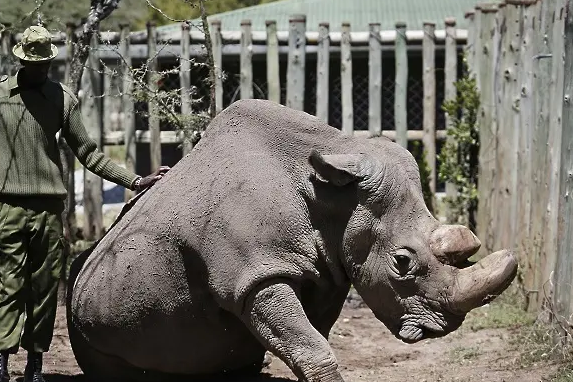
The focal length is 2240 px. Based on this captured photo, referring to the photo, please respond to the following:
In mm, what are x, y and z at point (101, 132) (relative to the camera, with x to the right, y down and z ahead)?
(-2081, -658, 25148)

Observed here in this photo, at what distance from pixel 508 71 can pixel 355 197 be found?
9.38 meters

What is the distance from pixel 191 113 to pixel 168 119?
25cm

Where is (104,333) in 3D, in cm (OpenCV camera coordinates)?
(-110, 86, 1348)

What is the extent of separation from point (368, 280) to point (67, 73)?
38.1ft

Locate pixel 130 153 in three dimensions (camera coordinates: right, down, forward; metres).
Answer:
(-1.75, -0.42, 25.12)

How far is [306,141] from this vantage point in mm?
12832

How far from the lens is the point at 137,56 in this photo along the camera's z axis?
2608 cm

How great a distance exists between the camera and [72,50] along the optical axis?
23965 millimetres

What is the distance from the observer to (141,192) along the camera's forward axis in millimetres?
14010

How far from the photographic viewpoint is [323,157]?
1218cm

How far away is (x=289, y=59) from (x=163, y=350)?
12070mm

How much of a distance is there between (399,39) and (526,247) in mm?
7189

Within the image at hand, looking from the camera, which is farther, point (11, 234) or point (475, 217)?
point (475, 217)

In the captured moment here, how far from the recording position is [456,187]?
25.4 meters

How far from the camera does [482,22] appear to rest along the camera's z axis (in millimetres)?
24374

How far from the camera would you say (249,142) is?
12.9 m

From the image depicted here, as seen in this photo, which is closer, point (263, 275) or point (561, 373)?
point (263, 275)

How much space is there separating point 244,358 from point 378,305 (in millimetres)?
1492

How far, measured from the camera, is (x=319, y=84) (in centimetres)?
2540

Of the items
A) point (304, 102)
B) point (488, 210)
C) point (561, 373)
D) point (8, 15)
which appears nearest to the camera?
point (561, 373)

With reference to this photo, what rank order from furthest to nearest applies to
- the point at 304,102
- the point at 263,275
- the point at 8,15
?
1. the point at 8,15
2. the point at 304,102
3. the point at 263,275

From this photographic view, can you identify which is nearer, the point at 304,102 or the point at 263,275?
the point at 263,275
